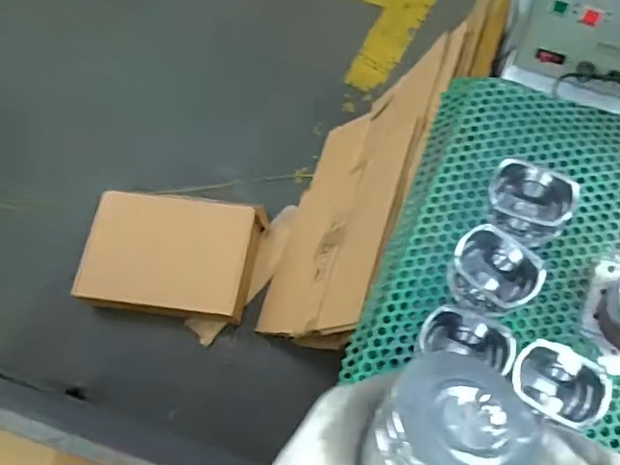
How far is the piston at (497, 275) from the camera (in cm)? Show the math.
Endpoints: (456, 243), (533, 298)
Physical span ≈ 8.3 cm
Apparent span = √((533 - 456)² + (298 - 243)²) = 95 px
Focal length ≈ 560 px
Depth = focal length × physical span / apparent span = 560 × 8.3 / 95 = 48.9 cm
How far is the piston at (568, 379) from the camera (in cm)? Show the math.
Endpoints: (516, 357), (606, 413)
Physical span ≈ 8.8 cm
Apparent span = √((606 - 516)² + (413 - 357)²) = 106 px
Depth = focal length × physical span / apparent span = 560 × 8.8 / 106 = 46.5 cm
